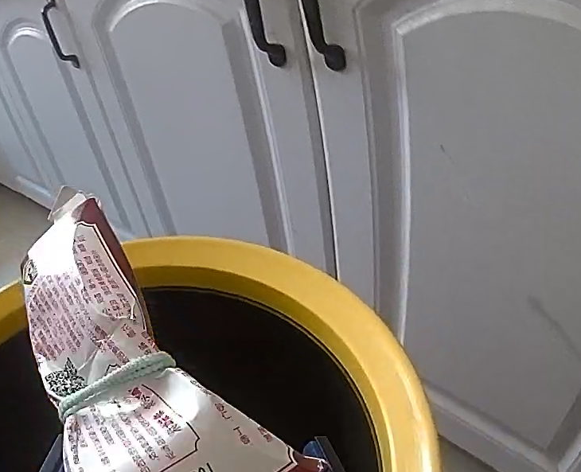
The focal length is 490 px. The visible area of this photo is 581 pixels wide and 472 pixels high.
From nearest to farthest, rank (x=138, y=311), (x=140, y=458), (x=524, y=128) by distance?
(x=140, y=458)
(x=138, y=311)
(x=524, y=128)

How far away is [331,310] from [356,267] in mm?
315

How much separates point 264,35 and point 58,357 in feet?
1.183

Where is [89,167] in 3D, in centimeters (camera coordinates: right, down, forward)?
(-37.0, -13.9, 86.1)

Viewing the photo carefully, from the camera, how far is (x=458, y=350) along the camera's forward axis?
0.478 meters

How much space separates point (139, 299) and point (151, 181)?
0.633 m

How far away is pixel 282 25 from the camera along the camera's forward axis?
404 millimetres

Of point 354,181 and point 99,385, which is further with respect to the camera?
point 354,181

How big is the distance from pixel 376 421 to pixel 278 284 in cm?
8.3

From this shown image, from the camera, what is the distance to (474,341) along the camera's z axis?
17.89 inches

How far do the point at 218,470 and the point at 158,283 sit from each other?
189 millimetres

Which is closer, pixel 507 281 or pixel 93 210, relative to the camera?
pixel 93 210

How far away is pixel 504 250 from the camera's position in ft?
1.246

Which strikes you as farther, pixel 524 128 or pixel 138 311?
pixel 524 128

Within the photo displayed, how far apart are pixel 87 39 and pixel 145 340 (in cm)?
63.0

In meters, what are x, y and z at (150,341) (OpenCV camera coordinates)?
(-0.032, 0.024, 0.109)

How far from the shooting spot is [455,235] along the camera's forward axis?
41.0cm

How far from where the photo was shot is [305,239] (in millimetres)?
563

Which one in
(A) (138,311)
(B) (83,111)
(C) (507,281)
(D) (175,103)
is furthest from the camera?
(B) (83,111)

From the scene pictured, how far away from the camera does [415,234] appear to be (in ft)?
1.448

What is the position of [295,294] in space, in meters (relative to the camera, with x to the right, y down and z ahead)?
(0.002, 0.027, 0.225)

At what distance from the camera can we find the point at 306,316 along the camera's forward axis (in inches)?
8.66

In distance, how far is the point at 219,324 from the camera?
26.1cm
